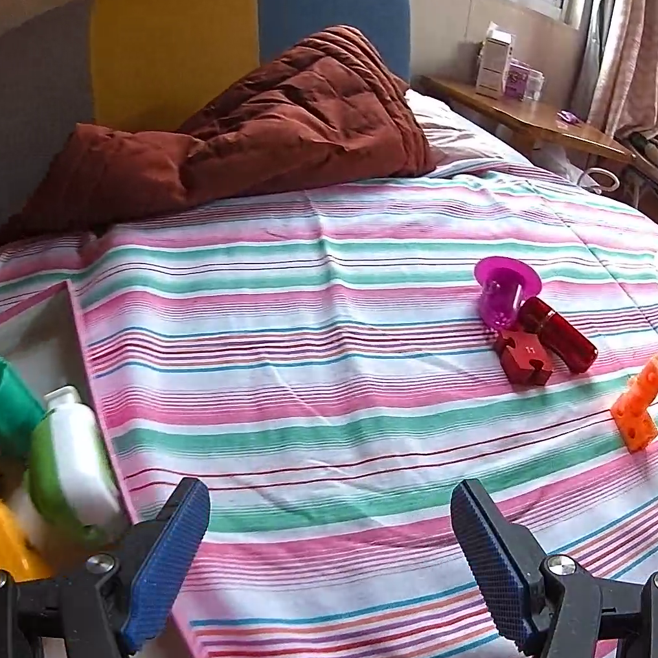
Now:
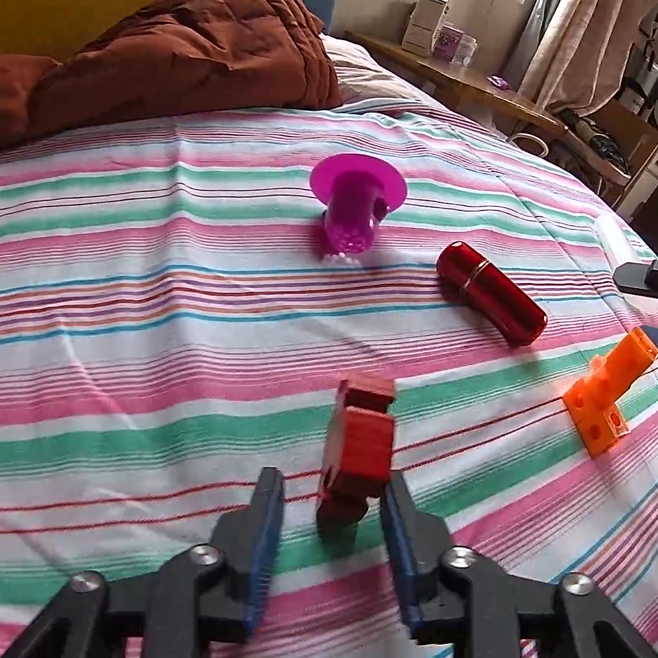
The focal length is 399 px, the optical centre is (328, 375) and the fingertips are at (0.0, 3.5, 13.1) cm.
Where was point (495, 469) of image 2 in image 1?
[556, 455]
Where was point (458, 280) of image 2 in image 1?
[533, 325]
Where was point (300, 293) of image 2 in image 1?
[426, 339]
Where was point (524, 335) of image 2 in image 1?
[581, 365]
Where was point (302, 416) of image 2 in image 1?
[434, 417]
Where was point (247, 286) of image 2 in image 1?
[391, 334]
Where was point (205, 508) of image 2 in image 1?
[379, 470]
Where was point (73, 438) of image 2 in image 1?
[290, 430]
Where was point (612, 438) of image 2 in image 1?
[644, 437]
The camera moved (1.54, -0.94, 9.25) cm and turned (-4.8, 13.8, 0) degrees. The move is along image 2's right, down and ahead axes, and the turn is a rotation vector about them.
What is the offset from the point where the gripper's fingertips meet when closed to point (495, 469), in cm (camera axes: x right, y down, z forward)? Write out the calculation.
Same point in image 1: (556, 455)
Lens distortion: too large to triangulate
Estimated depth ≈ 15.7 cm
Right of the camera ≈ 7.1 cm
Down from the camera ≈ 4.0 cm
Offset = (right, down, depth) − fingertips = (7.1, 4.0, 15.7) − (0.0, 3.5, 13.1) = (7.1, 0.5, 2.6) cm
Between the fingers? no
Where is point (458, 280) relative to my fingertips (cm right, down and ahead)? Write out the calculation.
Same point in image 1: (533, 325)
Lens distortion: too large to triangulate
Estimated depth ≈ 21.4 cm
Right of the camera ≈ 7.4 cm
Down from the camera ≈ -5.5 cm
Offset = (right, down, depth) − fingertips = (7.4, -5.5, 21.4) − (0.0, 3.5, 13.1) = (7.4, -9.0, 8.3) cm
Between the fingers? no
